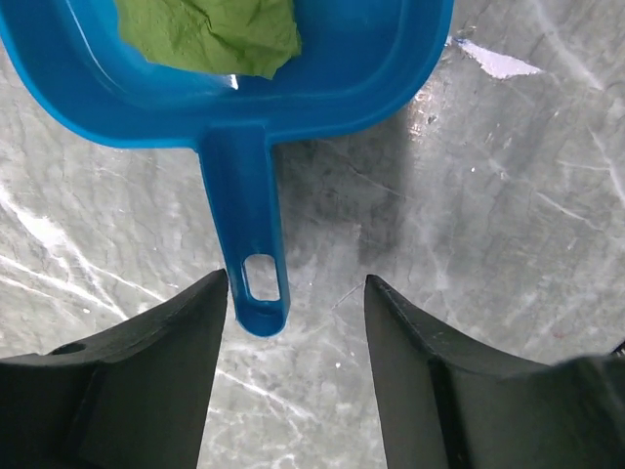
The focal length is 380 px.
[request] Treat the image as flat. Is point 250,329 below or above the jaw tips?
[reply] Below
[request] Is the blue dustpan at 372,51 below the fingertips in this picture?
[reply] No
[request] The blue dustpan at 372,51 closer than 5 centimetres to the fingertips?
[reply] No
